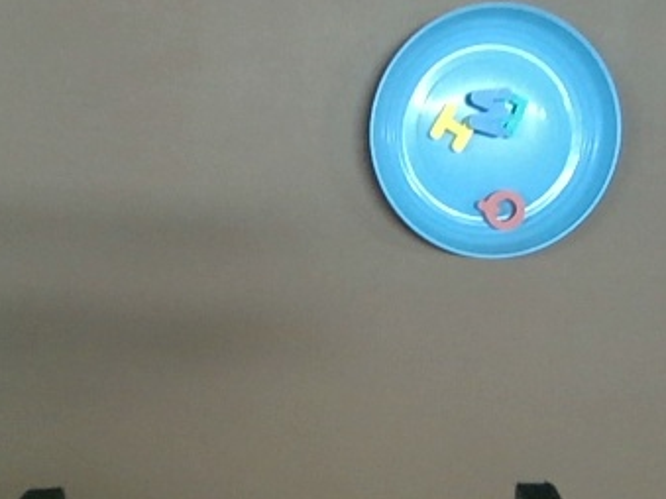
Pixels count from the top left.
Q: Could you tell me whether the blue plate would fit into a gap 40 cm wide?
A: yep
